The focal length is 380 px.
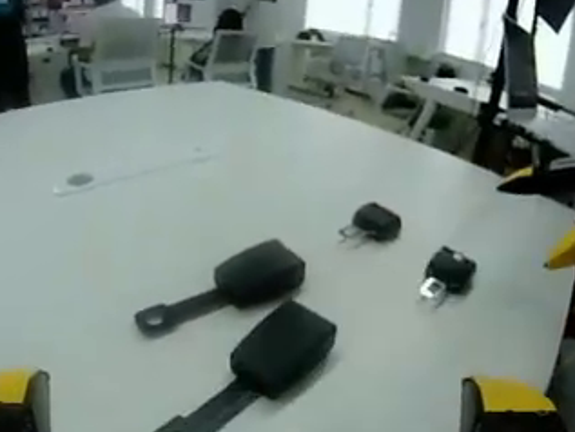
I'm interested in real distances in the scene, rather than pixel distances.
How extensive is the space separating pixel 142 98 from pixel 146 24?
1.674 metres

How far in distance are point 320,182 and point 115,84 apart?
219.8 centimetres

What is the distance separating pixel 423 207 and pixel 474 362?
296 millimetres

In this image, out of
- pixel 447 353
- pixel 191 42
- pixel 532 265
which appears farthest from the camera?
pixel 191 42

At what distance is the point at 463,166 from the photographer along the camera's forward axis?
29.47 inches

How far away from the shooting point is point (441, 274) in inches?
15.09

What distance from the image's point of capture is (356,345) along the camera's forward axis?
309mm

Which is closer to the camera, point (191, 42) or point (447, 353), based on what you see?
point (447, 353)

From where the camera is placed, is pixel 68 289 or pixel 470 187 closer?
pixel 68 289

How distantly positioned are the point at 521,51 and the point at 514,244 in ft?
1.839

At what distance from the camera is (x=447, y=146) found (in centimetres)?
234.0

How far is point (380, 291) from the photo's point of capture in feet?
1.235

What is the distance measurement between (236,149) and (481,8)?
380.1 centimetres

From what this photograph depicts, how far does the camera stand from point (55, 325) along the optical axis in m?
0.272

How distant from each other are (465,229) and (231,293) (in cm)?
35.8

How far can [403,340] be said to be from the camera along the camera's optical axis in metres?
0.319

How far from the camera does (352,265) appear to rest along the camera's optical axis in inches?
16.15

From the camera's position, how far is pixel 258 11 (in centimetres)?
337.9

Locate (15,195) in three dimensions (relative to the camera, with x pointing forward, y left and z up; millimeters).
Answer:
(441, 381, 25)

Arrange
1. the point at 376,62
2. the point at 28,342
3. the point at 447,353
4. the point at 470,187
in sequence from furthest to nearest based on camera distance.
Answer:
the point at 376,62, the point at 470,187, the point at 447,353, the point at 28,342

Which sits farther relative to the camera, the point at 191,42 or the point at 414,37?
the point at 414,37

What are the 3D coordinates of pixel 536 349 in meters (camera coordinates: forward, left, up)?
(0.310, -0.252, -0.135)

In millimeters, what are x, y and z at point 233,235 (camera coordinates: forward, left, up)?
(433, 62, -22)
